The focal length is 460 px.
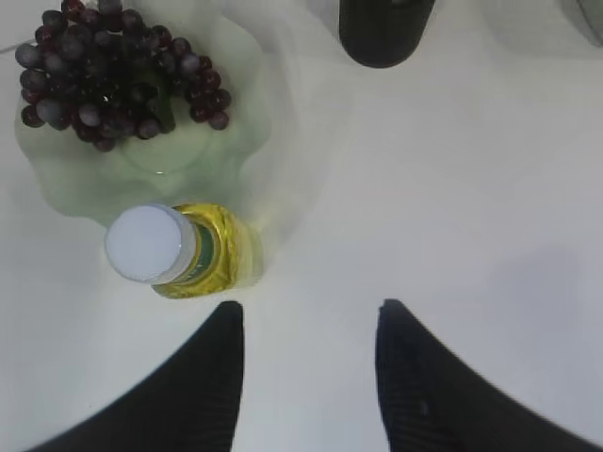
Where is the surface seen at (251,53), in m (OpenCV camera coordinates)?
(-0.045, -0.138, 0.406)

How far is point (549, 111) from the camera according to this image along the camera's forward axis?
42.8 cm

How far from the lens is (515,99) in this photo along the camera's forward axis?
43.2cm

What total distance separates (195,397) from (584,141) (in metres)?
0.451

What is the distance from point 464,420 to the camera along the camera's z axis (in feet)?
0.227

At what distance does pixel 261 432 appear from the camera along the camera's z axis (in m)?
0.403

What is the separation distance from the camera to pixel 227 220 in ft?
0.997

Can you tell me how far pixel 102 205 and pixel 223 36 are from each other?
0.183m

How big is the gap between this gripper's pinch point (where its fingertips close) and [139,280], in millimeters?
133

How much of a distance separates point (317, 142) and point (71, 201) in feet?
0.726

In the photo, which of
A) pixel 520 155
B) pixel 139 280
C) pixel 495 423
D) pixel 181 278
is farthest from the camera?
pixel 520 155

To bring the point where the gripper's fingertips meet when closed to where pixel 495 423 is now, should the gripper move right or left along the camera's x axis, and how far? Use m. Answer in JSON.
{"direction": "right", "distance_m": 0.026}

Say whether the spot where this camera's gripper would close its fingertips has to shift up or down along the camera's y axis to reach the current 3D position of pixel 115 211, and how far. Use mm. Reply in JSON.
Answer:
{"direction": "up", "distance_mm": 31}

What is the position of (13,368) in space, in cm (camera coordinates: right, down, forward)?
(-26.2, 14.3, 42.4)

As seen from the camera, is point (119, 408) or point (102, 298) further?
point (102, 298)

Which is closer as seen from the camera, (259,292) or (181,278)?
(181,278)

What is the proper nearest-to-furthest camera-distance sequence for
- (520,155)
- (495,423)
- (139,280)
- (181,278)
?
1. (495,423)
2. (139,280)
3. (181,278)
4. (520,155)

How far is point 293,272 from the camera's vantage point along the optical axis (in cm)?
42.1

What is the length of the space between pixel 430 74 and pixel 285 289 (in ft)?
0.795

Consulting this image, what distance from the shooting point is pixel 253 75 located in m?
0.413

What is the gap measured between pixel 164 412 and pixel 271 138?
383 millimetres

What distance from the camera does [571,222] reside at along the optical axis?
41.3 centimetres

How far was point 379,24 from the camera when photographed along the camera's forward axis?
370mm

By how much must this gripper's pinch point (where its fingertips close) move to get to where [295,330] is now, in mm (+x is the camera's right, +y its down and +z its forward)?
(-8, 76, 293)

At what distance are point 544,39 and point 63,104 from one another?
1.421ft

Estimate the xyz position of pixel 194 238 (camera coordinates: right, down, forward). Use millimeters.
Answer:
(-57, 15, 247)
